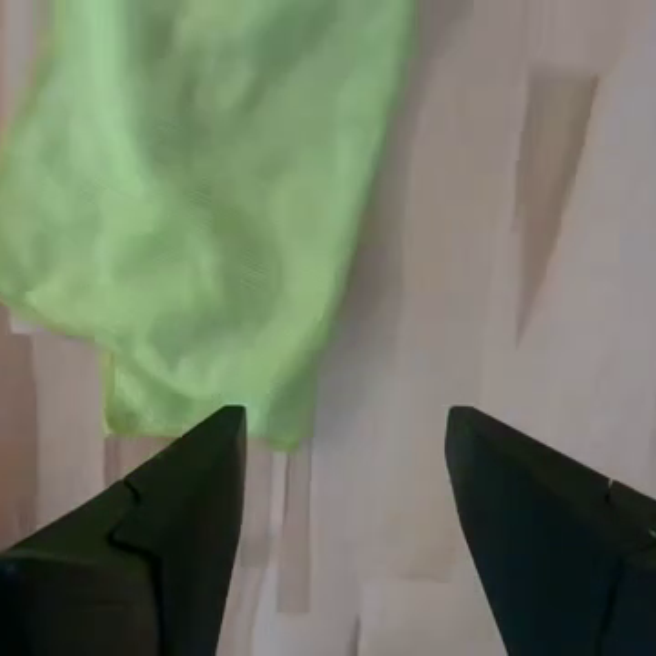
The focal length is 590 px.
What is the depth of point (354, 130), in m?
0.26
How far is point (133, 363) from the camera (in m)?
0.28
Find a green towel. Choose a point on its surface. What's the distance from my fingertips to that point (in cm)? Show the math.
Where the fingertips would meet: at (357, 436), depth ≈ 11.0 cm
Green towel: at (159, 228), depth ≈ 26.8 cm
Forward = object depth - fingertip depth = 26.8 - 11.0 = 15.8 cm
Right of the fingertips ≈ -7.5 cm
Down from the fingertips ≈ -6.7 cm
Total distance = √(forward² + right² + down²) = √(15.8² + (-7.5)² + (-6.7)²) = 18.7 cm
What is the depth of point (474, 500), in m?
0.09
